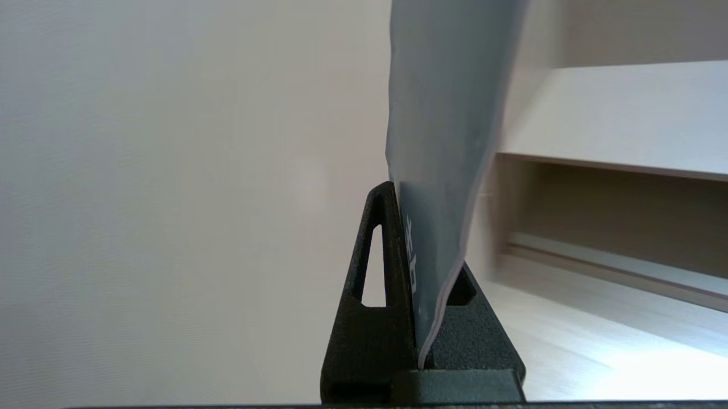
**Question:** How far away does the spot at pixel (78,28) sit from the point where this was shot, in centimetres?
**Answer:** ~20.7 centimeters

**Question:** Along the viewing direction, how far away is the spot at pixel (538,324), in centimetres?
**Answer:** ~100.2 centimeters

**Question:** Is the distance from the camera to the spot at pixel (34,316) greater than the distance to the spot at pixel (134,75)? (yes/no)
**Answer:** no

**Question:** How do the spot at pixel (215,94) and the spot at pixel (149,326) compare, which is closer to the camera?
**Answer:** the spot at pixel (149,326)

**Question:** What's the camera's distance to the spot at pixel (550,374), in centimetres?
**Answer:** ~90.1 centimeters

